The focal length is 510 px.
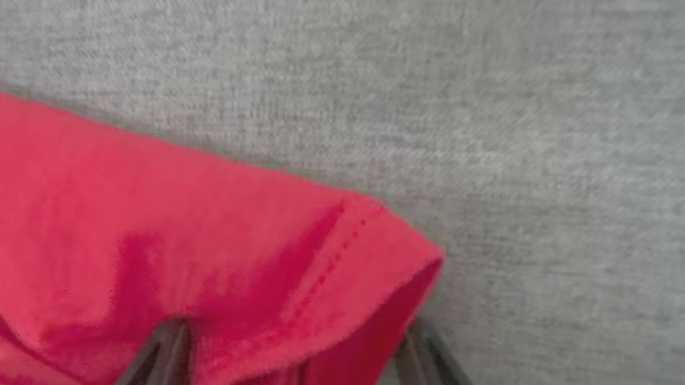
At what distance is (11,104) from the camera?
105 millimetres

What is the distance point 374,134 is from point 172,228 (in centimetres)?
4.2

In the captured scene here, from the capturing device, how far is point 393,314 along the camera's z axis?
0.090 meters

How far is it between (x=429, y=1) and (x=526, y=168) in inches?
1.36

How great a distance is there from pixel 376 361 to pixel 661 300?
48 millimetres

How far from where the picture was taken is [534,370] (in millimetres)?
91

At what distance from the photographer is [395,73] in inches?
3.83

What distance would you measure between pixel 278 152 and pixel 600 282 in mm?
61

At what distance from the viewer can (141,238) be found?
0.094m

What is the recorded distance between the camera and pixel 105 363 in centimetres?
9.9

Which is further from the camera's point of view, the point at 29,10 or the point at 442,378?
the point at 29,10

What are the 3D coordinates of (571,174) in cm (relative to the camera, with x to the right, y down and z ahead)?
(3.8, -0.3, 9.2)

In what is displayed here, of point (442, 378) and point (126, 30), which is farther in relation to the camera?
point (126, 30)

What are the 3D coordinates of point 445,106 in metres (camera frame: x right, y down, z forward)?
(0.018, -0.015, 0.096)

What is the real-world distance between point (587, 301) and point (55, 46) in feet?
0.389

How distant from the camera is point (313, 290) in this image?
8.9 cm

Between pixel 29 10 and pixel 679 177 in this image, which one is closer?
pixel 679 177

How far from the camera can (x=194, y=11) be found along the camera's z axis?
10.4 centimetres

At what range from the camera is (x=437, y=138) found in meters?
0.095

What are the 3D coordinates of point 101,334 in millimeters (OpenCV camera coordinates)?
(-50, 29, 98)

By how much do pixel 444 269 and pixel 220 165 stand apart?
4.6 centimetres
